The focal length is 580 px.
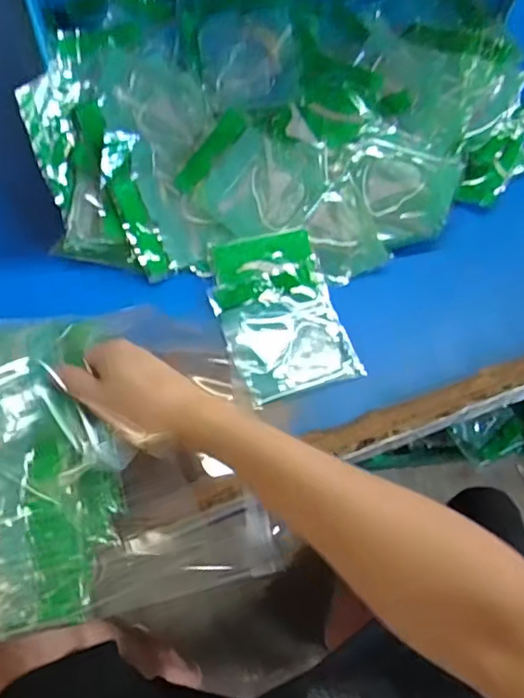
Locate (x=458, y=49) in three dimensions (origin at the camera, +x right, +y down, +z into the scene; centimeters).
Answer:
(22.0, -33.5, 66.3)

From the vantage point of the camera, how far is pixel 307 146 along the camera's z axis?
0.62 metres

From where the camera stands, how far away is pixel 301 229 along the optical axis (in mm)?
611

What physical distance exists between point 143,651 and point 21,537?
54.4 cm

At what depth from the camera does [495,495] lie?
761 millimetres

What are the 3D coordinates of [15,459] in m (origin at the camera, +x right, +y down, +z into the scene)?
(-0.178, 0.079, 0.415)

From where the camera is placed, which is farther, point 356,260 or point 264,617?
point 264,617

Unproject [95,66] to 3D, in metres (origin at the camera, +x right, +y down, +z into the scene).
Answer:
(-0.170, -0.288, 0.591)

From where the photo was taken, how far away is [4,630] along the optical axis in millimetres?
383

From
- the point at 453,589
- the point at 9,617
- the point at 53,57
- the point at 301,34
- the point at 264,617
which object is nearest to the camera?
the point at 453,589

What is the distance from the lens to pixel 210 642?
1.06 m

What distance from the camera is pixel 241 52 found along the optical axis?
24.72 inches

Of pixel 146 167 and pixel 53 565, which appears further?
pixel 146 167

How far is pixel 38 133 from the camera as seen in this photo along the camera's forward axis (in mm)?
549

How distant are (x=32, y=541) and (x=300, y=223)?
0.39 metres

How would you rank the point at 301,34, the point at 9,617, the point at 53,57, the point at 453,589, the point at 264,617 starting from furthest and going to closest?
1. the point at 264,617
2. the point at 301,34
3. the point at 53,57
4. the point at 9,617
5. the point at 453,589

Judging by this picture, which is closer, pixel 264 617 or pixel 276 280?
pixel 276 280

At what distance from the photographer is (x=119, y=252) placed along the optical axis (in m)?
0.59

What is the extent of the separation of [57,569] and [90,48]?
19.58 inches

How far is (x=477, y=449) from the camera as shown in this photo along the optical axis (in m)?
0.92

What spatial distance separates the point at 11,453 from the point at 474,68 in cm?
63.2

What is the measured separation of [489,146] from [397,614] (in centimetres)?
53.4

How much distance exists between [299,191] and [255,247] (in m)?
0.08
